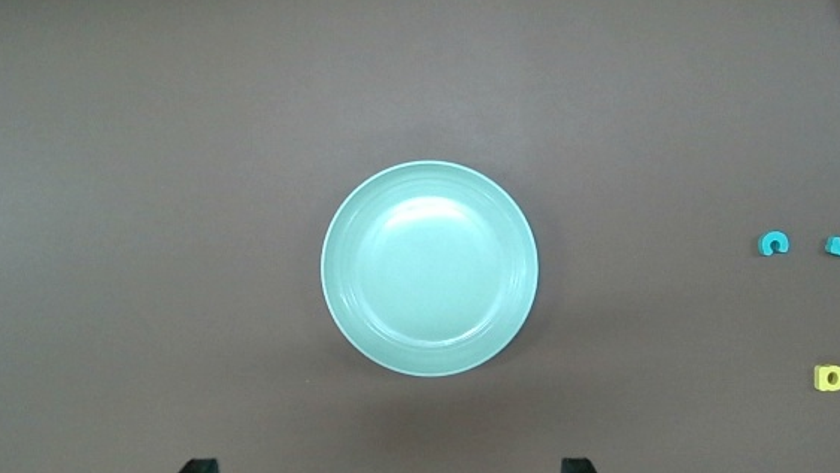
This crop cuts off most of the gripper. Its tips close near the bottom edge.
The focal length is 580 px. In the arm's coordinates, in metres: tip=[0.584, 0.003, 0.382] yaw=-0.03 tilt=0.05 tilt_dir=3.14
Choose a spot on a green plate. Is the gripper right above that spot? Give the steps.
Green plate: at (428, 267)
Going straight down, the gripper lands at: (437, 282)
Gap right in the picture ~ -0.007 m
Gap up in the picture ~ 0.014 m
Picture right, in the arm's axes = (cos(yaw), sin(yaw)) = (cos(-0.03), sin(-0.03)) = (1.000, -0.030)
Picture up, in the arm's axes = (-sin(yaw), cos(yaw)) = (0.030, 1.000)
Move = gap right * picture right + gap up * picture up = -0.007 * (1.000, -0.030) + 0.014 * (0.030, 1.000) = (-0.007, 0.014) m
Goal = tip + move = (0.584, 0.003) + (-0.007, 0.014) = (0.577, 0.017) m
Distance to move = sqrt((-0.007)**2 + 0.014**2) = 0.016 m
Lined up (within 0.02 m)? 0.016 < 0.02, so yes
